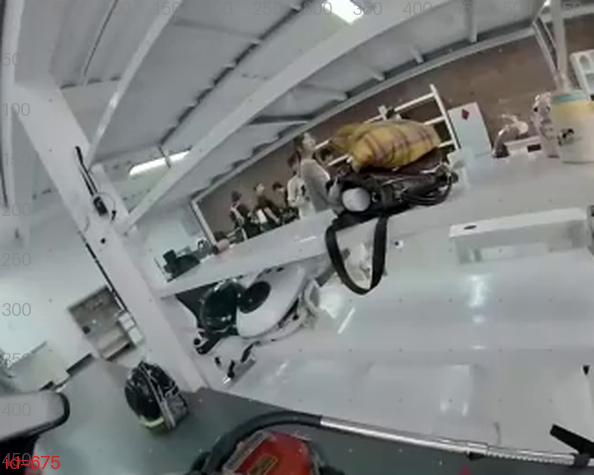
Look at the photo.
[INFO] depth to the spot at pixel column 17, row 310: 9 feet.
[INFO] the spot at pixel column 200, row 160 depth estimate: 3 feet.
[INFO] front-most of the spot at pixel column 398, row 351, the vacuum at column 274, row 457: The vacuum at column 274, row 457.
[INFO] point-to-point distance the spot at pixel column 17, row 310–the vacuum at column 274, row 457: 16 feet.
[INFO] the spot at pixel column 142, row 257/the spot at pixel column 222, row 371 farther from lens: The spot at pixel column 222, row 371.
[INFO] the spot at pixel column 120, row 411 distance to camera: 5 feet.
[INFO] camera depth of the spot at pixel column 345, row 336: 3 feet.
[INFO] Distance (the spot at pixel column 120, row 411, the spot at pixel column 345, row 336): 6 feet.
